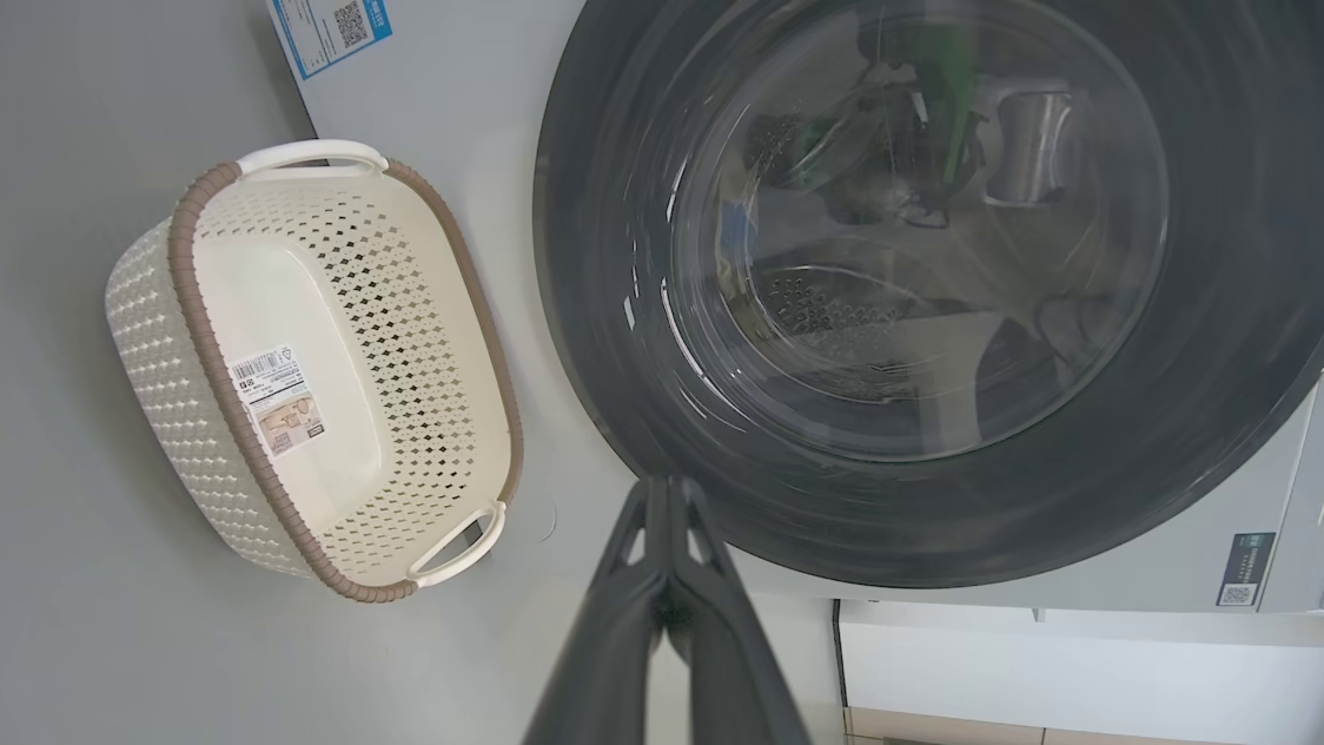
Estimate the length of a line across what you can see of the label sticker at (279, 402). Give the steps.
Actual span ~ 8.1 cm
Edges: (257, 355), (299, 445)
Span in pixels = sqrt((299 - 257)**2 + (445 - 355)**2) = 99 px
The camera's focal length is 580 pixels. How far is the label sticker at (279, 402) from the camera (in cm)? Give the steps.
Depth = focal length * actual span / span in pixels = 580 * 8.1 / 99 = 47.5 cm
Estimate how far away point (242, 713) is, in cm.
43.1
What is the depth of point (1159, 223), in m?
0.31
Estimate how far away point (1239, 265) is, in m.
0.28
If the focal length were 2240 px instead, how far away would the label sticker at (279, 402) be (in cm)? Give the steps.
Depth = focal length * actual span / span in pixels = 2240 * 8.1 / 99 = 183.3 cm
